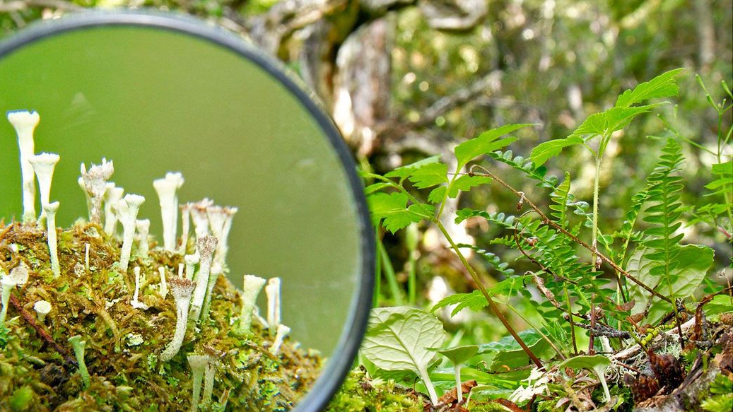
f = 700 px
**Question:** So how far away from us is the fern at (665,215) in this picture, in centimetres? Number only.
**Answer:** 16.6

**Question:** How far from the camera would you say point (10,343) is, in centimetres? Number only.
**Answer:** 17.1

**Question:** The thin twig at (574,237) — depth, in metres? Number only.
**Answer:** 0.173

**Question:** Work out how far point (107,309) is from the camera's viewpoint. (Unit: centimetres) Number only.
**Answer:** 19.2

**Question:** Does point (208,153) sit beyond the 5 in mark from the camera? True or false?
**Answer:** true

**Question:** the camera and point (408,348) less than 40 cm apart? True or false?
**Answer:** true

